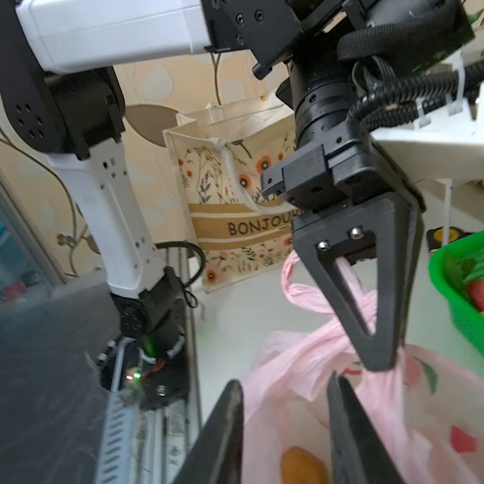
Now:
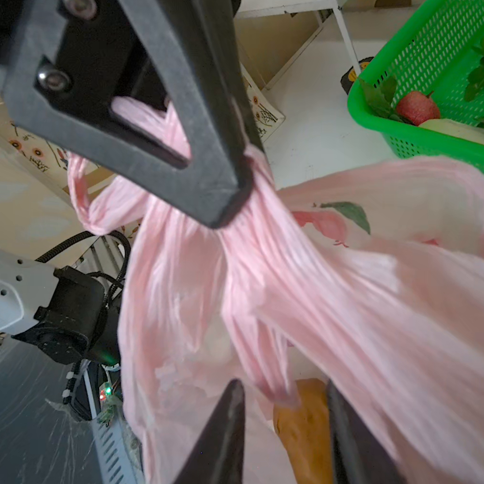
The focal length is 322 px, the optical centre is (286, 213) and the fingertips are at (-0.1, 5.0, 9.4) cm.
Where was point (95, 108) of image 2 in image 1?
[329, 256]
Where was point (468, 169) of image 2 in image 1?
out of view
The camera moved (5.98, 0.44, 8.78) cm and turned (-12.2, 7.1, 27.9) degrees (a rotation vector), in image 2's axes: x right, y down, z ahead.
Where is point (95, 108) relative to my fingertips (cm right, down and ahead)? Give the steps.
In image 1: (329, 256)
Lens distortion: small
Corrected for the turn = (329, 256) rotated by (12.2, -7.1, -27.9) degrees = (289, 174)
Parallax in x = 289 - 95 = 194 px
Pixels from centre = 289 - 286 = 3 px
Depth = (focal length * move right - pixels from centre * move ahead) / parallax = (322 * 5.98 - 3 * 8.78) / 194 = (1925.56 - 26.34) / 194 = 1899.22 / 194 = 9.8 cm
Right of the camera ≈ -5.9 cm
Down from the camera ≈ -3.0 cm
Offset = (right, down, depth) - fingertips = (-5.9, -3.0, 9.8) - (-0.1, 5.0, 9.4) = (-5.8, -8.0, 0.4) cm
Would closing now pinch that exact spot? no
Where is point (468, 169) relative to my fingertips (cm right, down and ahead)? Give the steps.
In image 1: out of view, so can't triangulate
Depth by eye ≈ 11.9 cm
Right of the camera = (x - centre x) * depth / focal length = (468 - 286) * 11.9 / 322 = 6.7 cm
Down from the camera = (y - centre y) * depth / focal length = (169 - 213) * 11.9 / 322 = -1.6 cm
Offset = (right, down, depth) - fingertips = (6.7, -1.6, 11.9) - (-0.1, 5.0, 9.4) = (6.8, -6.6, 2.5) cm
Would closing now pinch that exact spot? no
